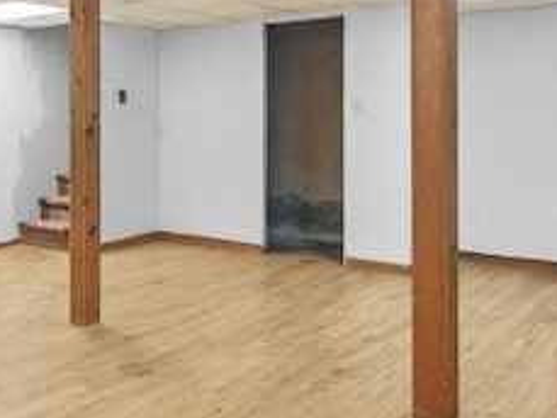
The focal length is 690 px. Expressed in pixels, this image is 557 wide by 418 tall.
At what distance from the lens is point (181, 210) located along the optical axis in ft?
26.4

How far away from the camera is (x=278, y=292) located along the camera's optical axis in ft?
19.2

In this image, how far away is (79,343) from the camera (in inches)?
170

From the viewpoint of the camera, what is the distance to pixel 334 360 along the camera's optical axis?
4.27m

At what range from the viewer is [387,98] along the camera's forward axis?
6772 mm

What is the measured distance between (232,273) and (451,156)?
3.38m

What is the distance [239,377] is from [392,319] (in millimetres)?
1664

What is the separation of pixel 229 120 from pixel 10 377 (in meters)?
4.46

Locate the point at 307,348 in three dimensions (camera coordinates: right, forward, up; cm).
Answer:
(14, 447, -84)

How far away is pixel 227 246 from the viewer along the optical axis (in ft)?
25.3

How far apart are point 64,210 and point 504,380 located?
510cm

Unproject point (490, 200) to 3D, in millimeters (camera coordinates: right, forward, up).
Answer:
(1927, 6988, 117)

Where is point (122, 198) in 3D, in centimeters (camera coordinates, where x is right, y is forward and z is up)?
(-179, 771, 13)

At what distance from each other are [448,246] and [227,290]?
2.73 metres

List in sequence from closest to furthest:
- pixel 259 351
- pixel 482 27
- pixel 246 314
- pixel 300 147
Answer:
pixel 259 351 < pixel 246 314 < pixel 482 27 < pixel 300 147

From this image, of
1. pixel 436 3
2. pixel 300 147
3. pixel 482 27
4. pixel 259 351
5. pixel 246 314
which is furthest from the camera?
pixel 300 147

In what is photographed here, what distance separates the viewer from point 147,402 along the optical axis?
3.50m

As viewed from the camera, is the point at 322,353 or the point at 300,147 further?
the point at 300,147

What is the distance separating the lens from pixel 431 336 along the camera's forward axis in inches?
137

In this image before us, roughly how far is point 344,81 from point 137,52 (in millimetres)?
2374

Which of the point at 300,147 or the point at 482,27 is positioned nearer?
the point at 482,27

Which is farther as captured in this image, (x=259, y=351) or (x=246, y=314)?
(x=246, y=314)

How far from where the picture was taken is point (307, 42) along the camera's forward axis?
8.18m
